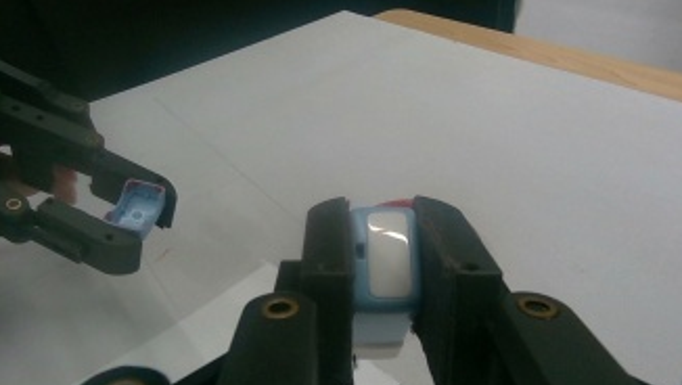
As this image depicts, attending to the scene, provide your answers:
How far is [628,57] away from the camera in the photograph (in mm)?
1492

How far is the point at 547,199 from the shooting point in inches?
11.35

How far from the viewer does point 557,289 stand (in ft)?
0.762

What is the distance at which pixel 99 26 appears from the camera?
0.952m

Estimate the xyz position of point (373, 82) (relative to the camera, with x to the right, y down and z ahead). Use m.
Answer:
(0.032, -0.108, 0.452)

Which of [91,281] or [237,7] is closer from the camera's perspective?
[91,281]

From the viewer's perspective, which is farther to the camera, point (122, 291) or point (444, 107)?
point (444, 107)

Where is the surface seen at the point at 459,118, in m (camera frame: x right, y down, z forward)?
(0.098, -0.061, 0.380)

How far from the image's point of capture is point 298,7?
109.6 cm

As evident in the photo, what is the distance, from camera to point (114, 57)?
0.991m

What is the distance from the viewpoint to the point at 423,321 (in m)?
0.088

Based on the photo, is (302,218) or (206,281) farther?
(302,218)

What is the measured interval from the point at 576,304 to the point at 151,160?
12.97 inches

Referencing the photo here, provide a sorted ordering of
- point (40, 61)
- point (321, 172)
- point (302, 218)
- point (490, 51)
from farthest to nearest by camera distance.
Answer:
point (40, 61) → point (490, 51) → point (321, 172) → point (302, 218)

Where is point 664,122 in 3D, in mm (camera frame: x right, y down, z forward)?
(243, -52, 342)

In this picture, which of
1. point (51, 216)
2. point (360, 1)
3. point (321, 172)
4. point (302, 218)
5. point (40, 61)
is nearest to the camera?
point (51, 216)

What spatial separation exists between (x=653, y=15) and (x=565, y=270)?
5.039 feet

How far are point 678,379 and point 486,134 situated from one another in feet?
0.692

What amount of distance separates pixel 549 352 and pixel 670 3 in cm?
170.8

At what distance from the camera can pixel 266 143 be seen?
0.385 meters

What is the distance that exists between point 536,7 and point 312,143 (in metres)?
1.509

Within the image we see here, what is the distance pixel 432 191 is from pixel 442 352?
236 millimetres

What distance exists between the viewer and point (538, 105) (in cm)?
38.4
